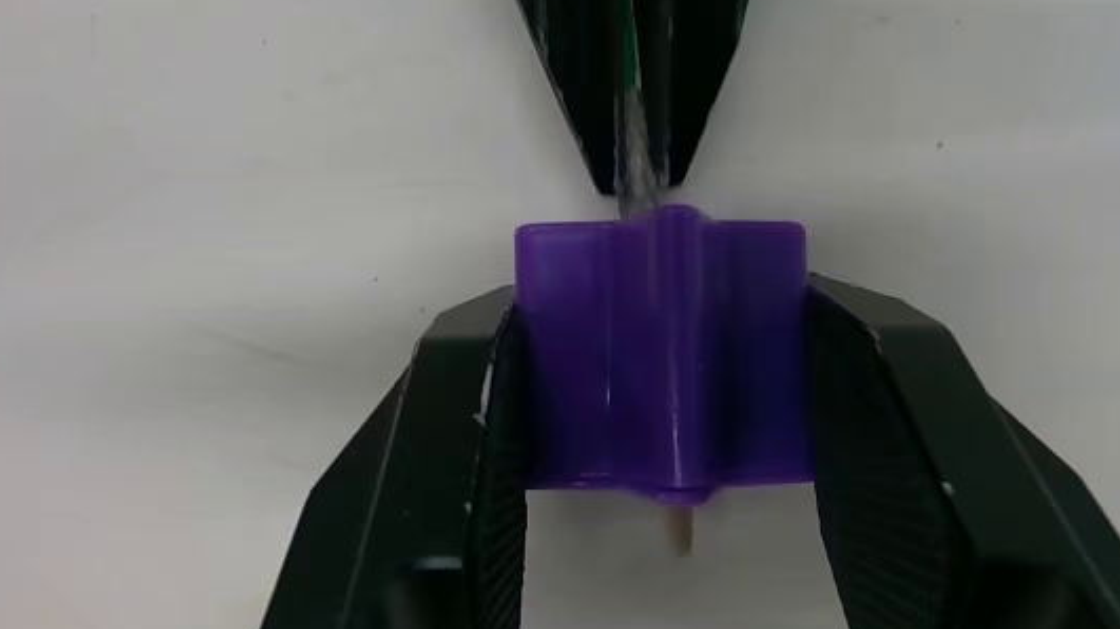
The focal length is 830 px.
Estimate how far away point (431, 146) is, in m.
0.109
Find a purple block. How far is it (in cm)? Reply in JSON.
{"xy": [661, 315], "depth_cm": 8.1}
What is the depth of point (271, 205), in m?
0.108
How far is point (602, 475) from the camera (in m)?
0.083
